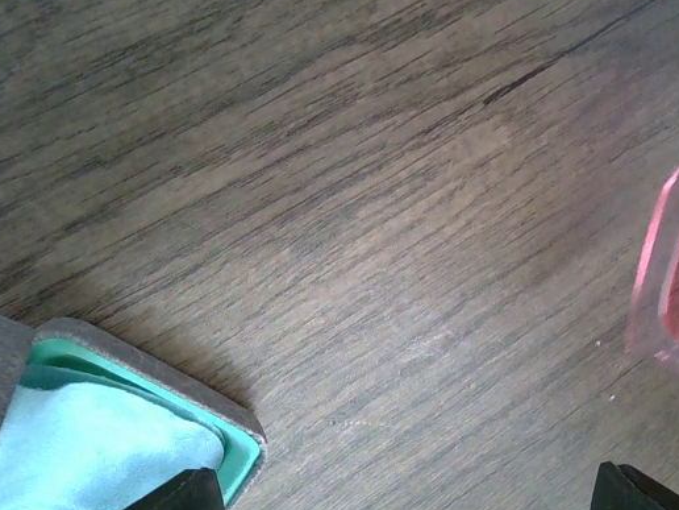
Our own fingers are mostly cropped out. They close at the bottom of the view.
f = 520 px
For alignment with the cloth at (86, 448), what lateral step should the arm take (meters)? Left 0.087 meters
Along the approach direction, how far is the cloth past the fingertips (meters)? About 0.037 meters
